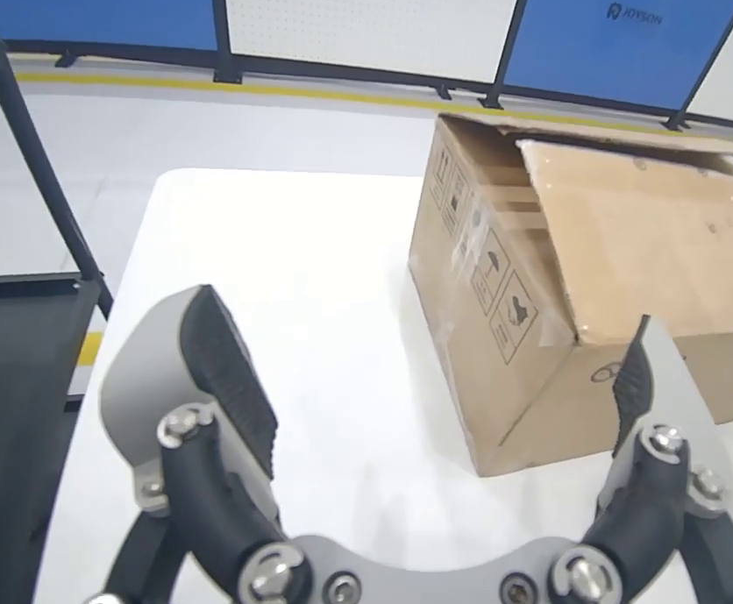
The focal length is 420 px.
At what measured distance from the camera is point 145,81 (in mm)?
2107

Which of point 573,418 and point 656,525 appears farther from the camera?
point 573,418

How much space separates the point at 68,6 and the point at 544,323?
2.56 m

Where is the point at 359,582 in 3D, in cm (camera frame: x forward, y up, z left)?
(6.3, -4.2, 0.1)

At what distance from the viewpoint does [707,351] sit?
8.04 inches

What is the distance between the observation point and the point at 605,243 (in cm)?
20.5

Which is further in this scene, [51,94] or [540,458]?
[51,94]

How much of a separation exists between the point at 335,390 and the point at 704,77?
343.7 centimetres

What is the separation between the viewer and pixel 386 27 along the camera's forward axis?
2.13 m

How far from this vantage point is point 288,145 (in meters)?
1.87

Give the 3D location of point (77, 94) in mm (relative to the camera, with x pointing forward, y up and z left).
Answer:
(1950, 908, 1266)

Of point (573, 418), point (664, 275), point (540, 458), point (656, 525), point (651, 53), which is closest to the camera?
point (656, 525)

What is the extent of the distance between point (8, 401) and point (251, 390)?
0.63 metres

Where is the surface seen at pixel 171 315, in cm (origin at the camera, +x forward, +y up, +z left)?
(9.9, -0.3, 4.3)

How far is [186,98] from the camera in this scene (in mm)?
2052

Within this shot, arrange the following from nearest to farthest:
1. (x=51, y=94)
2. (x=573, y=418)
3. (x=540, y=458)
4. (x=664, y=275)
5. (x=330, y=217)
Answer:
(x=664, y=275) → (x=573, y=418) → (x=540, y=458) → (x=330, y=217) → (x=51, y=94)

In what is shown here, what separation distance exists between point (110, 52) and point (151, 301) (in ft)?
7.58

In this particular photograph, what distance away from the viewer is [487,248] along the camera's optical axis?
0.832ft

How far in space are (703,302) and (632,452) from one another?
0.592ft

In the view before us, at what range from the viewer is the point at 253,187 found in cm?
51.4

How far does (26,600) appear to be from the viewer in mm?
423

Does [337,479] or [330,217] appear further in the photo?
[330,217]

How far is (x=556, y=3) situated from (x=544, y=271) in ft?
8.62
